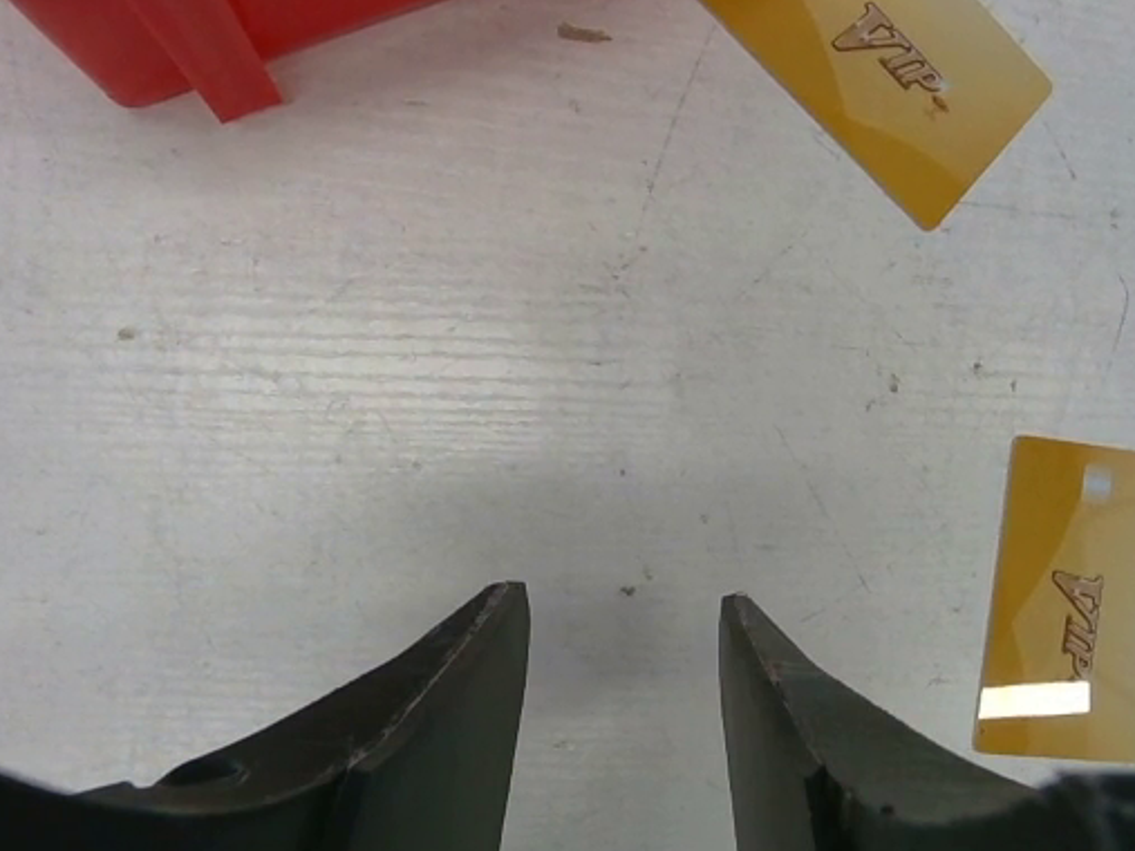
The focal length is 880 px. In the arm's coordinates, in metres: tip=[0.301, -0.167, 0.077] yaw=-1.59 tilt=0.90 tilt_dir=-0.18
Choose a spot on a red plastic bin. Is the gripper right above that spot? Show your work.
Red plastic bin: pixel (157, 30)
Where the gripper would land: (577, 580)
Offset right in the image ≈ -0.079 m
Offset up in the image ≈ 0.098 m
Image right, in the arm's axes = (cos(yaw), sin(yaw)) = (cos(-1.59), sin(-1.59)) = (-0.019, -1.000)
Image up, in the arm's axes = (-sin(yaw), cos(yaw)) = (1.000, -0.019)
Move = offset right × image right + offset up × image up = -0.079 × (-0.019, -1.000) + 0.098 × (1.000, -0.019) = (0.100, 0.077) m
Target = tip + move = (0.301, -0.167) + (0.100, 0.077) = (0.401, -0.090) m
Length of the move = √(0.100² + 0.077²) = 0.126 m
Lined up (within 0.02 m)? 0.126 ≥ 0.02, so no
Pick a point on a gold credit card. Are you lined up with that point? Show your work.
Gold credit card: pixel (1093, 511)
Where the gripper would land: (577, 580)
Offset right in the image ≈ 0.139 m
Offset up in the image ≈ 0.019 m
Image right, in the arm's axes = (cos(yaw), sin(yaw)) = (cos(-1.59), sin(-1.59)) = (-0.019, -1.000)
Image up, in the arm's axes = (-sin(yaw), cos(yaw)) = (1.000, -0.019)
Move = offset right × image right + offset up × image up = 0.139 × (-0.019, -1.000) + 0.019 × (1.000, -0.019) = (0.016, -0.139) m
Target = tip + move = (0.301, -0.167) + (0.016, -0.139) = (0.317, -0.306) m
Length of the move = √(0.016² + (-0.139)²) = 0.140 m
Lined up (within 0.02 m)? 0.140 ≥ 0.02, so no
